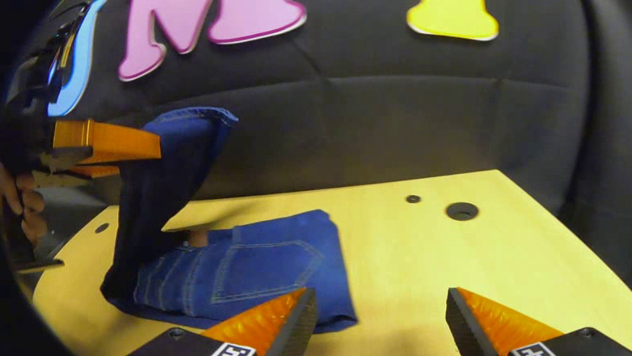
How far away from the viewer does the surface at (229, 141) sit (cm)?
It's roughly 46.0 centimeters from the lens.
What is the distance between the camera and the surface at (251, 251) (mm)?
Somewhere near 332 millimeters.
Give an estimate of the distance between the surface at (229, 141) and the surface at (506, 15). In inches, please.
Looks like 22.2 inches.
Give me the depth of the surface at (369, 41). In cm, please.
It's roughly 33.6 centimeters from the lens.
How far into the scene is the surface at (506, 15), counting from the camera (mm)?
270 millimeters.
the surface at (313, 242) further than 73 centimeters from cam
no
